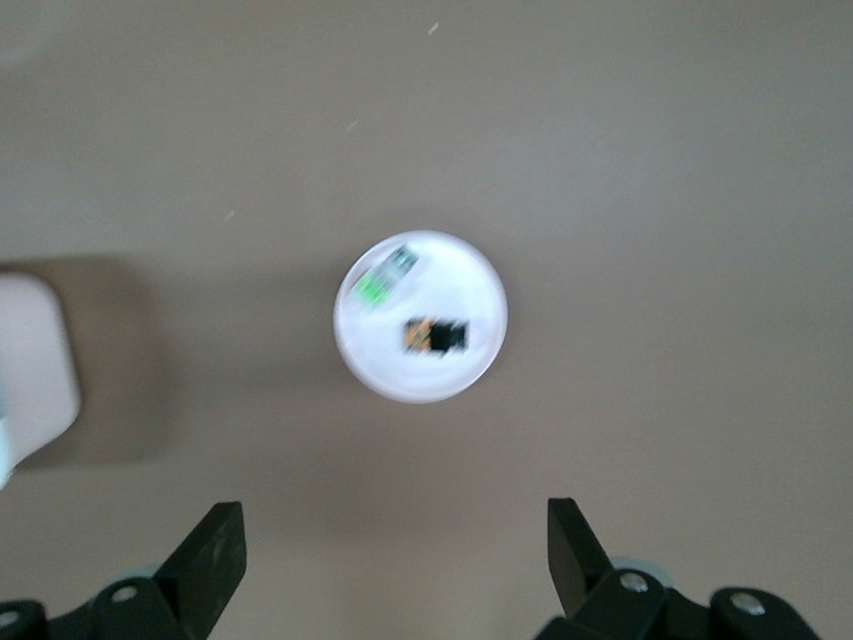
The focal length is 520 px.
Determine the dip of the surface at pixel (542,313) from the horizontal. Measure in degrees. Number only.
0
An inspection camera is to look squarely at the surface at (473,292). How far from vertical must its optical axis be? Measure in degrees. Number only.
5
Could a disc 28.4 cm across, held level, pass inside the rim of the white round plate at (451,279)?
Nope.
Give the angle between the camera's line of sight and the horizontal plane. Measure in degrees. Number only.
79
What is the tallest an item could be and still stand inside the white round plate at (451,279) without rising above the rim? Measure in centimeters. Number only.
1.4
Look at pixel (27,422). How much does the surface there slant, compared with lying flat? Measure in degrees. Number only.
79
